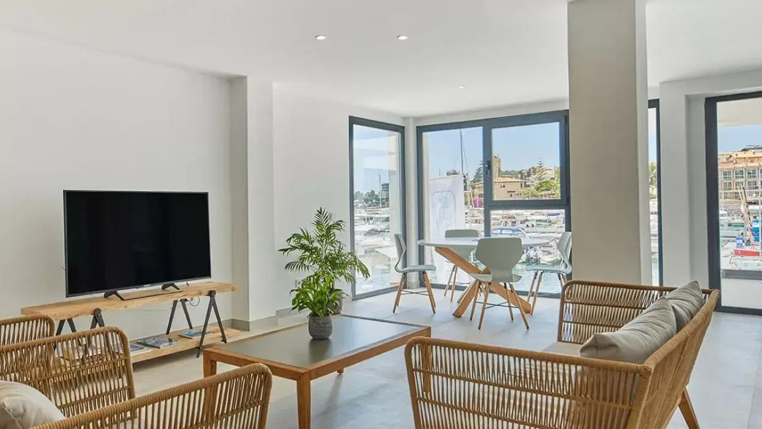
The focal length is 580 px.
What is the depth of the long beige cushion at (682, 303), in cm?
226.4
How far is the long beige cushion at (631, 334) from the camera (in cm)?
173.6
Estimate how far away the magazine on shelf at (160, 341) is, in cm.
438.7
